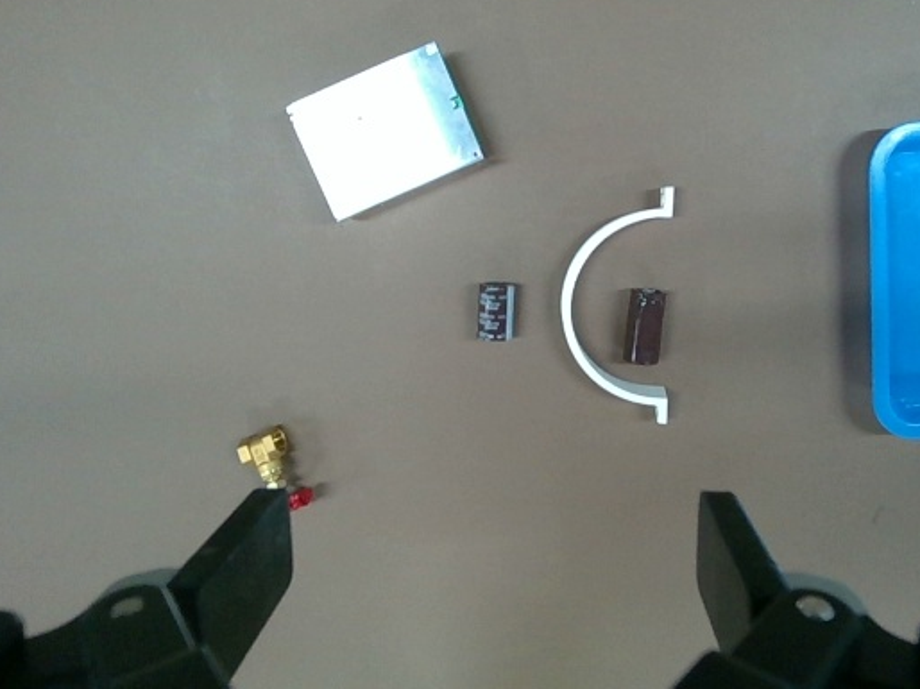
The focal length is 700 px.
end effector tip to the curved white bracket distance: 44 centimetres
